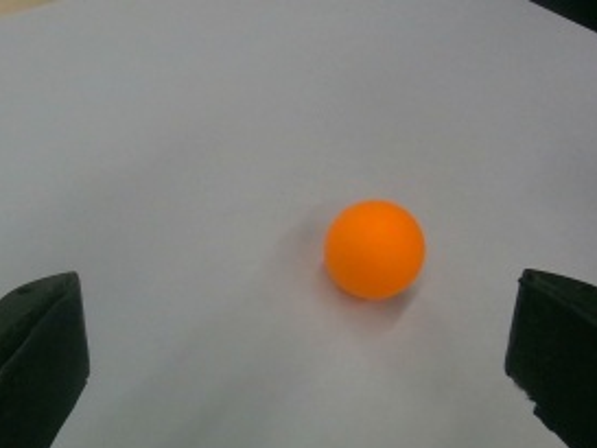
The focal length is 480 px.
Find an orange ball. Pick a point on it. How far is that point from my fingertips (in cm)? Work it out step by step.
Where the fingertips would meet: at (292, 289), depth ≈ 11.2 cm
Orange ball: at (372, 245), depth ≈ 17.7 cm
Forward = object depth - fingertip depth = 17.7 - 11.2 = 6.5 cm
Right of the fingertips ≈ 3.6 cm
Down from the fingertips ≈ -1.2 cm
Straight-line distance = √(forward² + right² + down²) = √(6.5² + 3.6² + (-1.2)²) = 7.5 cm
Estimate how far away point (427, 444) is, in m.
0.171
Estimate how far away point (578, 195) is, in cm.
26.0
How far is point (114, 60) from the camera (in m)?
0.274
